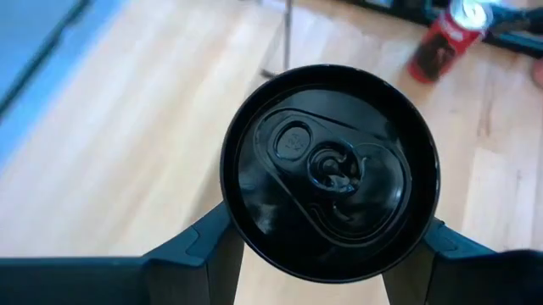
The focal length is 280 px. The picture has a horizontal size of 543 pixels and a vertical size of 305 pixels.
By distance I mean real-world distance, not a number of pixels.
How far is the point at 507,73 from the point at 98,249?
0.646 m

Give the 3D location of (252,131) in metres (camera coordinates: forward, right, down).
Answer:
(0.081, -0.006, -0.007)

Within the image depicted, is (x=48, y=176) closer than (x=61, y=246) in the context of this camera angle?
No

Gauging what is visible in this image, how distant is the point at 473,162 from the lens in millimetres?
419

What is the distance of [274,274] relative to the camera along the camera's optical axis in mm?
368

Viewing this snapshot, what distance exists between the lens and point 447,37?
374 mm

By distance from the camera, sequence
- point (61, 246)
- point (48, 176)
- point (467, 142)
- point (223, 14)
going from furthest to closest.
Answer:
point (467, 142) → point (223, 14) → point (48, 176) → point (61, 246)

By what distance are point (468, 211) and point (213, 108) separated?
15.15 inches

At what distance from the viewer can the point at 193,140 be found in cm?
27.6

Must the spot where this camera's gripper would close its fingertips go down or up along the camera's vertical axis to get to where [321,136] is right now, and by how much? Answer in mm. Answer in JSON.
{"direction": "up", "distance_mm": 24}

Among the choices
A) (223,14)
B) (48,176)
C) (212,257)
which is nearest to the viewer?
(212,257)

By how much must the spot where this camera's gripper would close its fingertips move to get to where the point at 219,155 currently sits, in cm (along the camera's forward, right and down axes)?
(16.1, -6.4, -1.9)

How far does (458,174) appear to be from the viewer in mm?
412

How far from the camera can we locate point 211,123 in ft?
0.925

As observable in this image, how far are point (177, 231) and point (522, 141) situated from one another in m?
0.521

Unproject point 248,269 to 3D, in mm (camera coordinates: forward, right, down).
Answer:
(370, -35, 155)

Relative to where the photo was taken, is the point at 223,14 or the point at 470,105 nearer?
the point at 223,14

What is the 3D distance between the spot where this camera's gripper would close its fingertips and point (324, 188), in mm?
37

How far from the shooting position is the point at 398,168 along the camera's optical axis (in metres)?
0.075

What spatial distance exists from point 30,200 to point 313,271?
1.002 feet

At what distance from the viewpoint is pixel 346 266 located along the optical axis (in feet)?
0.234

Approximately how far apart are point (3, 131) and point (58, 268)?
34.83 inches

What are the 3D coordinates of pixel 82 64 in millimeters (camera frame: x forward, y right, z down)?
(306, -215, -102)

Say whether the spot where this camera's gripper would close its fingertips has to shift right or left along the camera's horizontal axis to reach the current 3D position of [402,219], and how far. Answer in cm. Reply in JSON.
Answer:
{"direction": "right", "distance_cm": 2.4}

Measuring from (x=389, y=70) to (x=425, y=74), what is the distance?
5.8cm

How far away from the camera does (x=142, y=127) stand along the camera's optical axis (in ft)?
0.923
